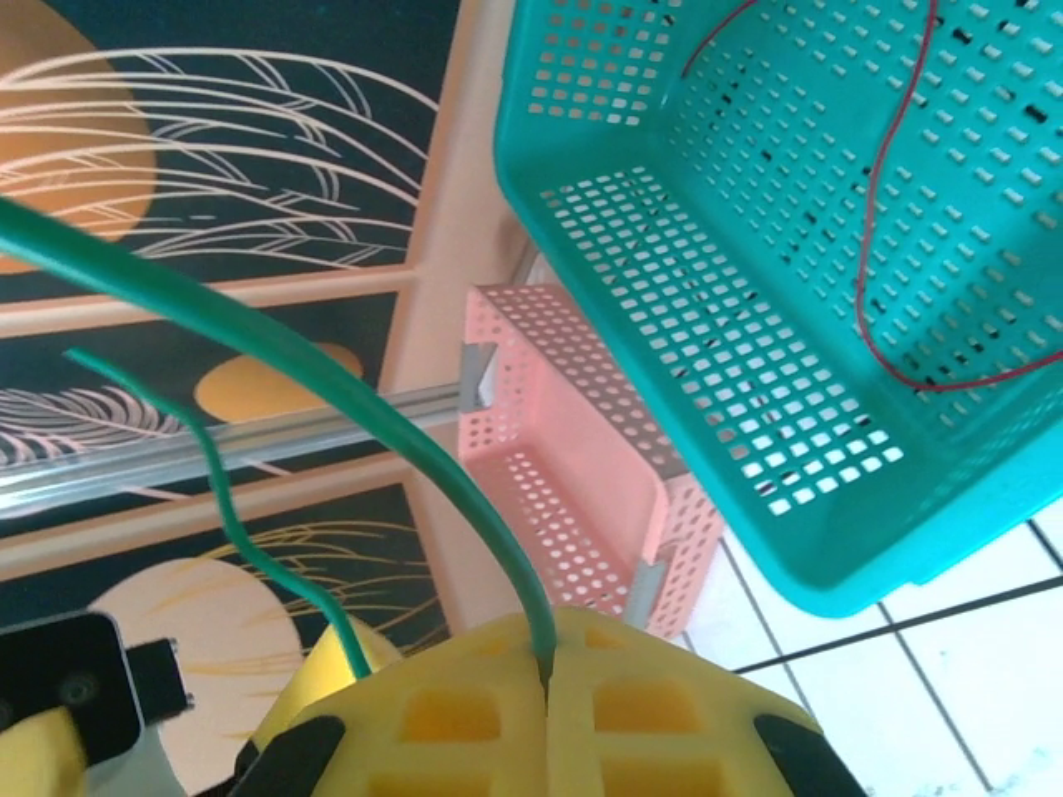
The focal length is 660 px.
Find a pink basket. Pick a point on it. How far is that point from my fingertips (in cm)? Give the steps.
Where the fingertips would meet: at (545, 647), depth ≈ 9.3 cm
Pink basket: at (600, 498), depth ≈ 60.4 cm
Ahead = object depth − fingertip depth = 60.4 − 9.3 = 51.1 cm
Right of the fingertips ≈ 6.2 cm
Down from the fingertips ≈ 5.1 cm
Straight-line distance = √(ahead² + right² + down²) = √(51.1² + 6.2² + 5.1²) = 51.7 cm
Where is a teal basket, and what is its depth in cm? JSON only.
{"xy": [691, 206], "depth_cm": 41.6}
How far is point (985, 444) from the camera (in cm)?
27.8
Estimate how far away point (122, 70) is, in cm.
38.1
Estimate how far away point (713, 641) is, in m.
0.503
